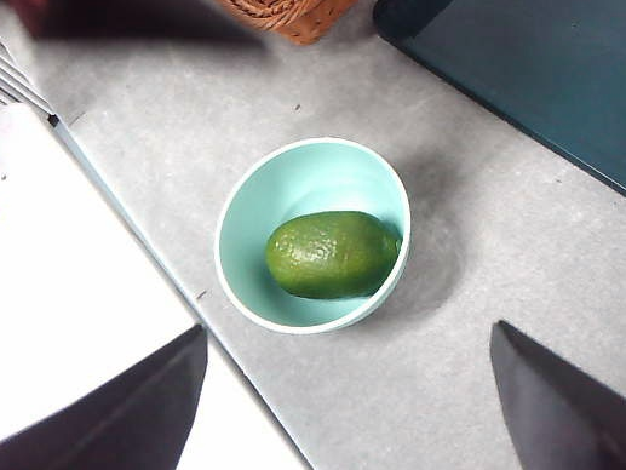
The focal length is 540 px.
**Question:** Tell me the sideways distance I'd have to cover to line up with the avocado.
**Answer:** 9 mm to the left, roughly.

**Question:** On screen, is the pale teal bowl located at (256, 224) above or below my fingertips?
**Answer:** In the picture, the pale teal bowl located at (256, 224) is above the fingertips.

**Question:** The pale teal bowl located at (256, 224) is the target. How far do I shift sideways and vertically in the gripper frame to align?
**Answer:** Move the gripper 60 mm to the left and 65 mm down.

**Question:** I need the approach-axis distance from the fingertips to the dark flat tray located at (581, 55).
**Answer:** Estimated 276 mm.

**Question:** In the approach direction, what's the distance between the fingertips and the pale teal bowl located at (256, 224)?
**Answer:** 220 mm.

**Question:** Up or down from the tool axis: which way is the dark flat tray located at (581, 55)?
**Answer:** In the end effector's frame, pointing straight at the dark flat tray located at (581, 55) requires the gripper to move up.

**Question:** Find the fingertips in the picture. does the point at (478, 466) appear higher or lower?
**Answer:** The point at (478, 466) is lower in the picture.

